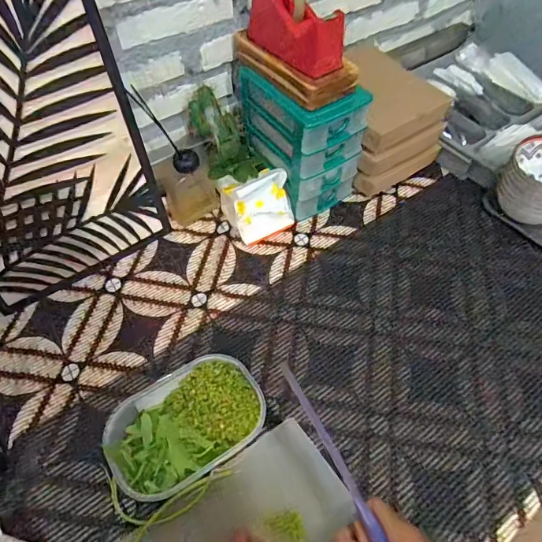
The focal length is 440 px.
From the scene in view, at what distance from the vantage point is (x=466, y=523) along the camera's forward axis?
0.52 metres

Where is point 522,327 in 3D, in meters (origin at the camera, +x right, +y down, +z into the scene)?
(0.387, 0.087, 0.682)

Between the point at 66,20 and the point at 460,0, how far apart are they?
0.93 meters

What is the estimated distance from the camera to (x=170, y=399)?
0.59m

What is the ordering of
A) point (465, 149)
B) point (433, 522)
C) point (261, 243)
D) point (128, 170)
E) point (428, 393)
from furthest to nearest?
point (465, 149) → point (261, 243) → point (128, 170) → point (428, 393) → point (433, 522)

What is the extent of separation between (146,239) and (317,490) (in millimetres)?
492

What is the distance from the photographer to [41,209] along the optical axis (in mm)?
645

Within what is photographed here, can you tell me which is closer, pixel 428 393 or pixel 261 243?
pixel 428 393

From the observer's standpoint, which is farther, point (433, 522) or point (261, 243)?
point (261, 243)

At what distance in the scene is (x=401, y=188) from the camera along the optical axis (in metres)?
0.87

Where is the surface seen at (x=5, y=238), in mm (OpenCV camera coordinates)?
(-381, -47, 639)

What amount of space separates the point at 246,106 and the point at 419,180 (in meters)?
0.37

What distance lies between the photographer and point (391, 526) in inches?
15.94

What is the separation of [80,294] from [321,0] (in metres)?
0.67

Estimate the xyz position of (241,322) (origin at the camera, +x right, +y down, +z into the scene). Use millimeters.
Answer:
(-46, 80, 688)

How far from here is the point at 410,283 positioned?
2.390 ft

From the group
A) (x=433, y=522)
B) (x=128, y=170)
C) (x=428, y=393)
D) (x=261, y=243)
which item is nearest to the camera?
(x=433, y=522)

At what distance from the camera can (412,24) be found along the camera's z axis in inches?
39.77

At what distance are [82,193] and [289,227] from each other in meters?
0.35

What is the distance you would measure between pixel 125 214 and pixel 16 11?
0.31 metres

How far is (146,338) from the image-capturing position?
0.68m

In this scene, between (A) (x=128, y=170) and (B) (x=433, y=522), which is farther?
(A) (x=128, y=170)

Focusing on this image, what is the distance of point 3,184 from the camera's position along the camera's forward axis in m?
0.60
